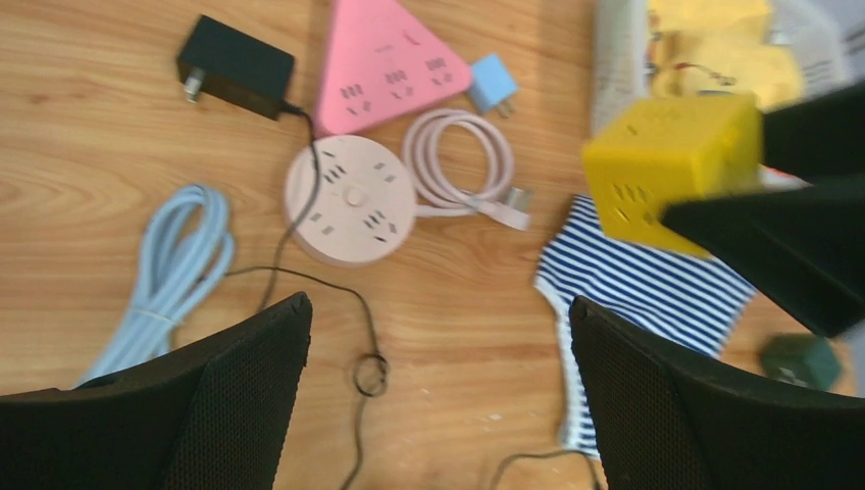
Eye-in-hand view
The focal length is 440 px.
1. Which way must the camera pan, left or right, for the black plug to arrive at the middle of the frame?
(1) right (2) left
(2) left
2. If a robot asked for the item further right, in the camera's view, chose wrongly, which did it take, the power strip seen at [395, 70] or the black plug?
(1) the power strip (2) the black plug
(2) the black plug
